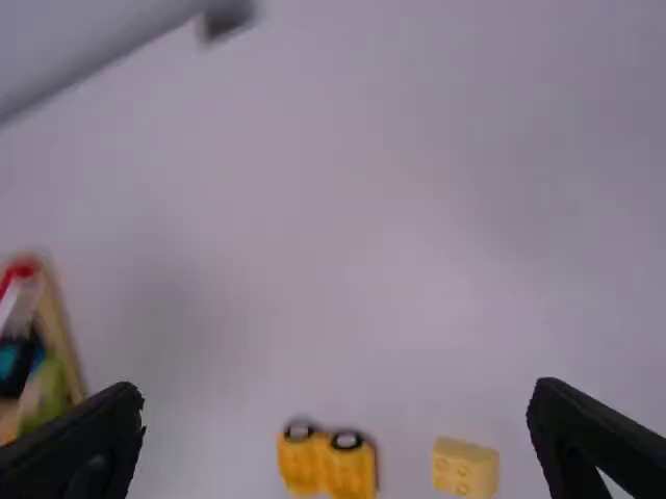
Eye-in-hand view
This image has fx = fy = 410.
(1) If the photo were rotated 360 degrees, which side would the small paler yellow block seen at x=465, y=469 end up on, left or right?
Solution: Right.
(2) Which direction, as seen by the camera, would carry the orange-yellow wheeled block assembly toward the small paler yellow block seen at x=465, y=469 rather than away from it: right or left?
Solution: Right.
